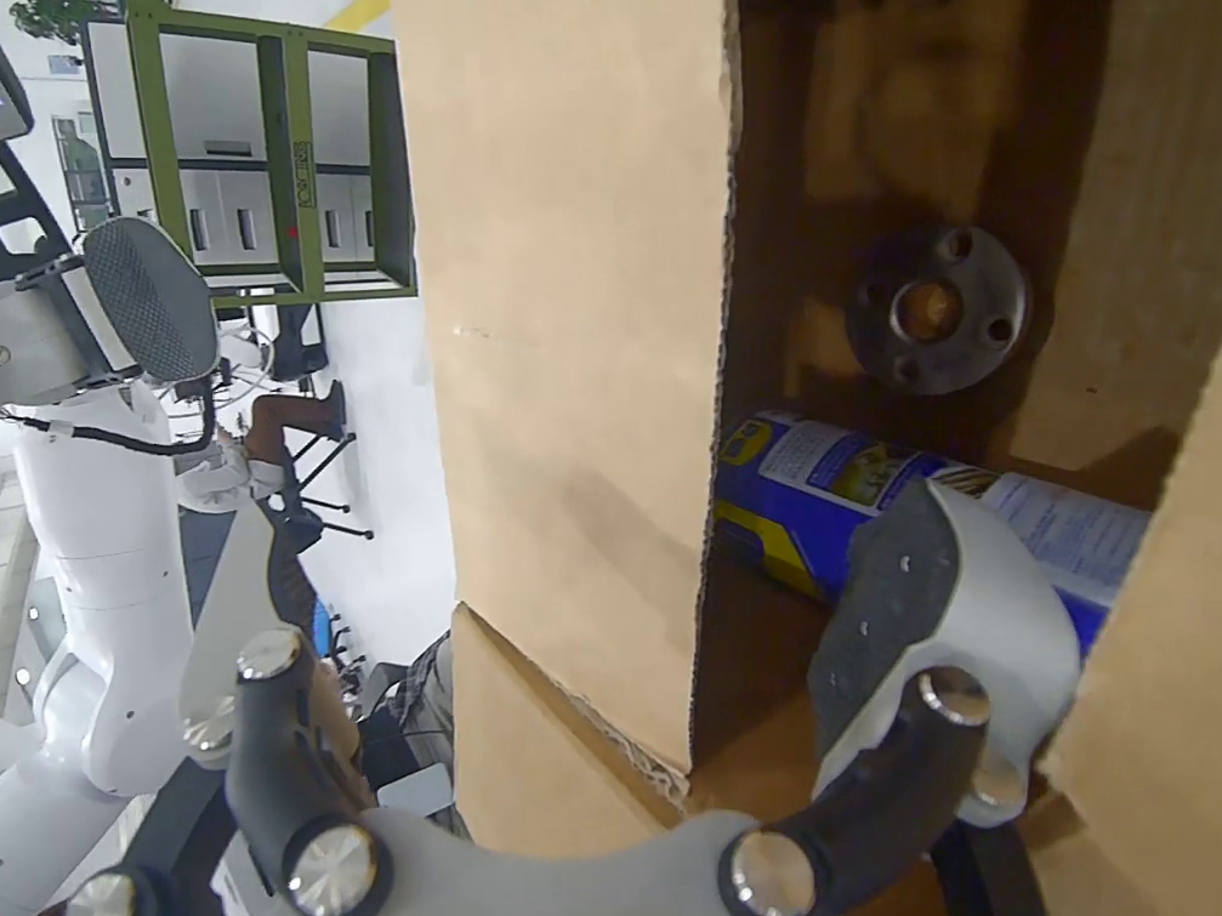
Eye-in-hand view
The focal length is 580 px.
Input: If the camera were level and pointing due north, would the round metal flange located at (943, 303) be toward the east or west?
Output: East
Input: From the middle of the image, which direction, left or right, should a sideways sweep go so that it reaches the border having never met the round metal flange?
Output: Left
